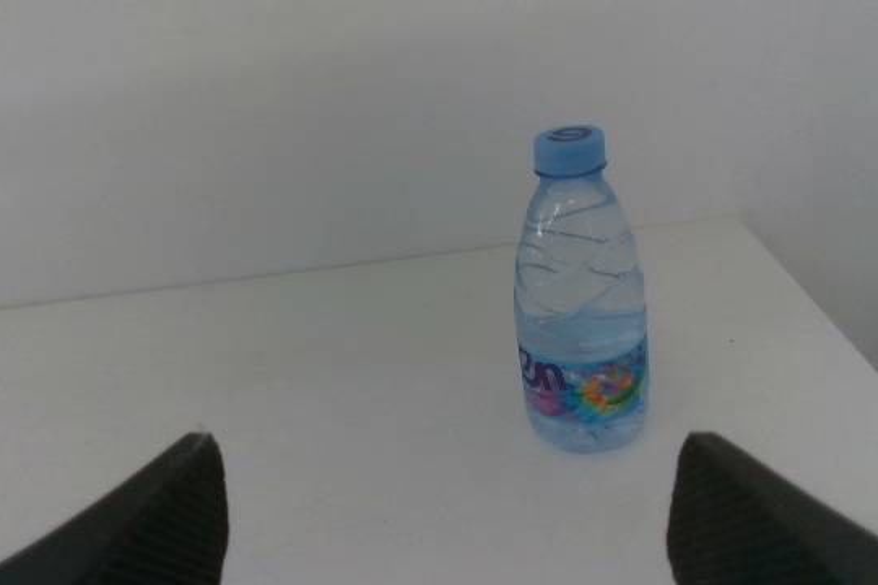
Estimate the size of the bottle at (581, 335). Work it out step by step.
True span ≈ 16.1 cm
Endpoints: (562, 127), (593, 451)
Span in pixels = √((593 - 562)² + (451 - 127)²) = 325 px
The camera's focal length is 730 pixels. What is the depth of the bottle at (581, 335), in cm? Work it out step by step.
Distance from the camera = focal length × true span / span in pixels = 730 × 16.1 / 325 = 36.2 cm
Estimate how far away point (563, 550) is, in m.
0.328
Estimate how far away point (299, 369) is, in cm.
49.4
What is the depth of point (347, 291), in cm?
58.6
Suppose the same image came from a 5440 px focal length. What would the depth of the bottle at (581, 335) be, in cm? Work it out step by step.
Distance from the camera = focal length × true span / span in pixels = 5440 × 16.1 / 325 = 269.5 cm
